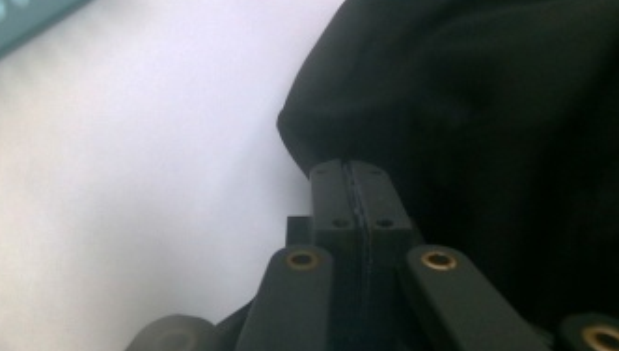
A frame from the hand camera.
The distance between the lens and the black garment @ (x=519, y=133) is 140 mm.
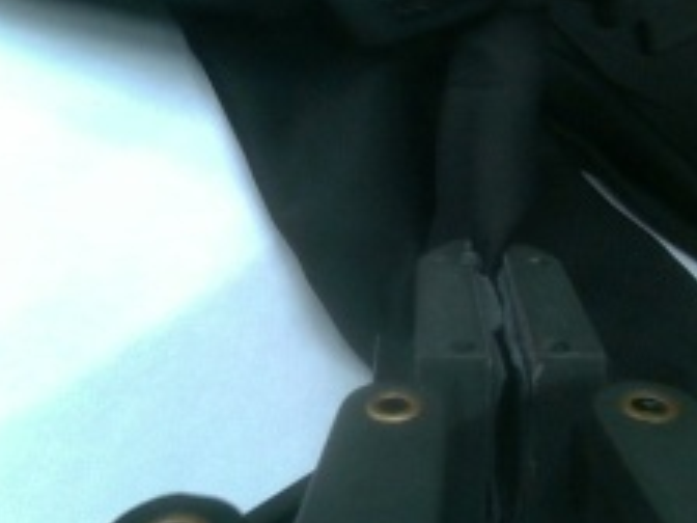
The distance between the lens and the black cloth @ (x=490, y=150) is 138 mm.
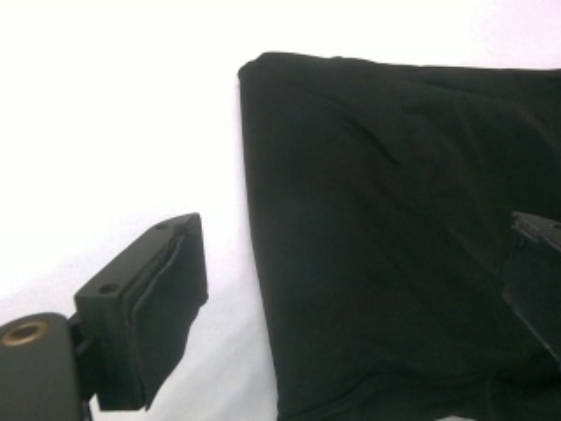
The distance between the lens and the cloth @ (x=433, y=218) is 195 mm.
